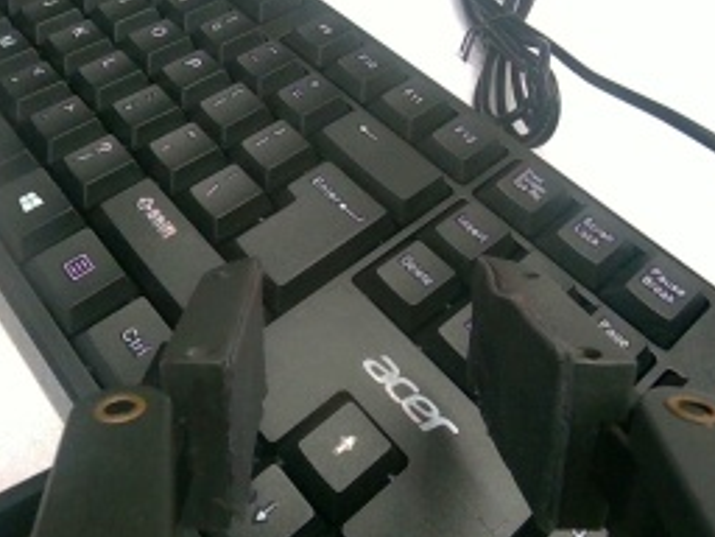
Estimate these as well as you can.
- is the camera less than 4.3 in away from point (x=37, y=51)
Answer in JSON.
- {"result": false}
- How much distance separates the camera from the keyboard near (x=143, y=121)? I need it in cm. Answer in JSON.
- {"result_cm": 15.6}
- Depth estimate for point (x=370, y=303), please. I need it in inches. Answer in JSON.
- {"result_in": 5.4}
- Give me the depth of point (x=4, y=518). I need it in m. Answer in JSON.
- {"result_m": 0.061}
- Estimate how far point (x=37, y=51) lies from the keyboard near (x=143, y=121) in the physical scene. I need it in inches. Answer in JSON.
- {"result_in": 2.1}
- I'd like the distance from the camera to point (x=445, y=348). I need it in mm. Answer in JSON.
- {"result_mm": 129}
